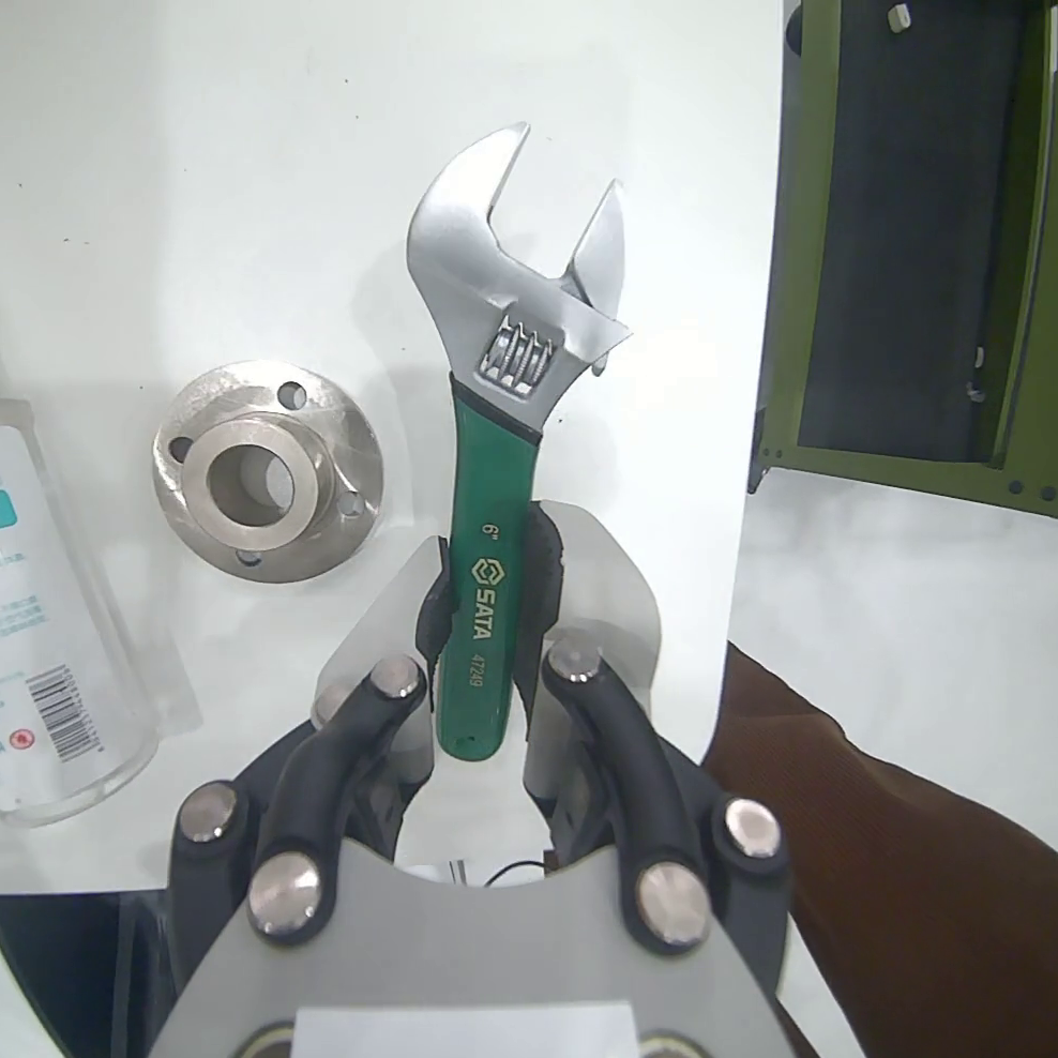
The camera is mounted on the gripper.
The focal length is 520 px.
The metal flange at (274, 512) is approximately 5.8 centimetres in width.
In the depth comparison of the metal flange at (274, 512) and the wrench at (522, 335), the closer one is the wrench.
